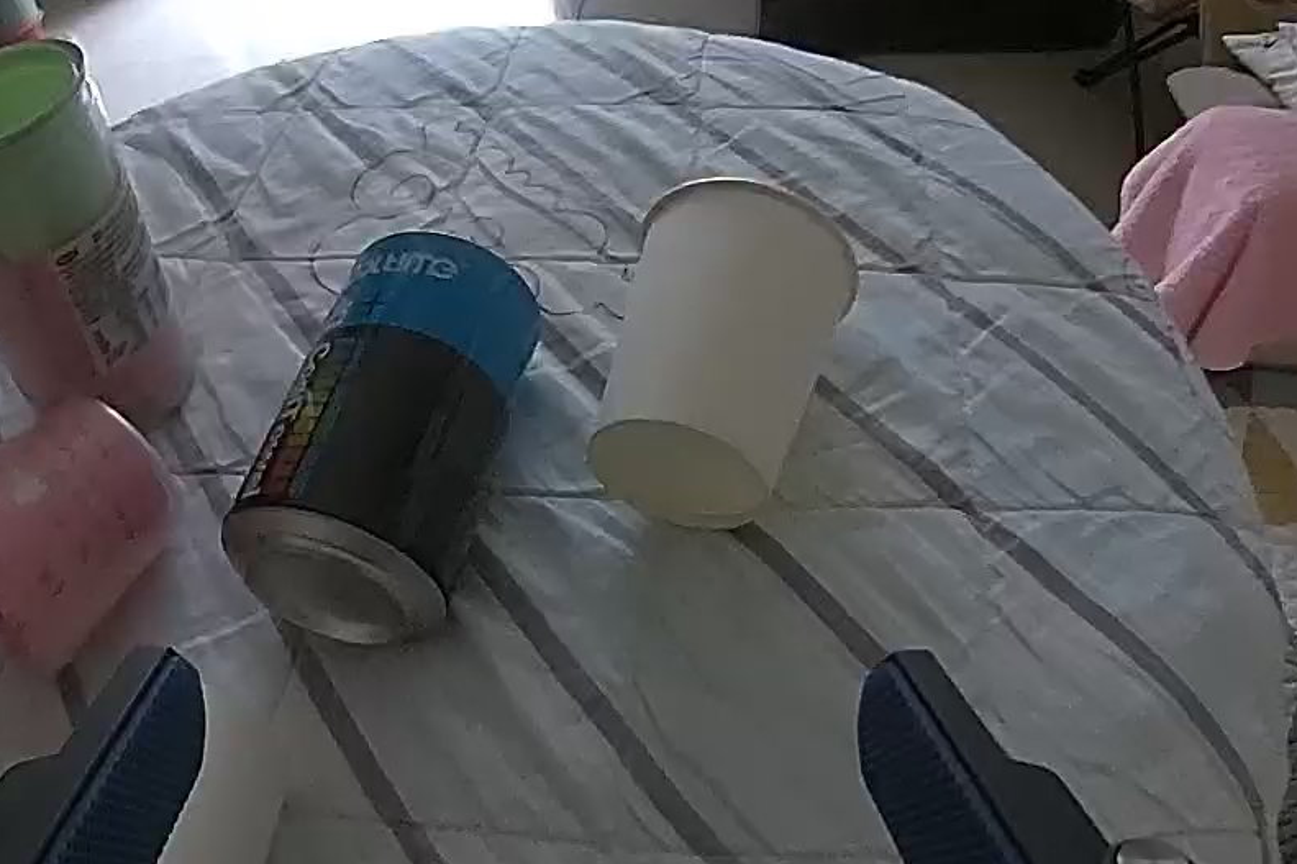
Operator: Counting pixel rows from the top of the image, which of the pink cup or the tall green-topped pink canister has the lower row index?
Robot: the tall green-topped pink canister
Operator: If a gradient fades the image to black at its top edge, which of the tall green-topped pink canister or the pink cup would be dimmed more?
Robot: the tall green-topped pink canister
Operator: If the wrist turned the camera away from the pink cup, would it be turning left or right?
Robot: right
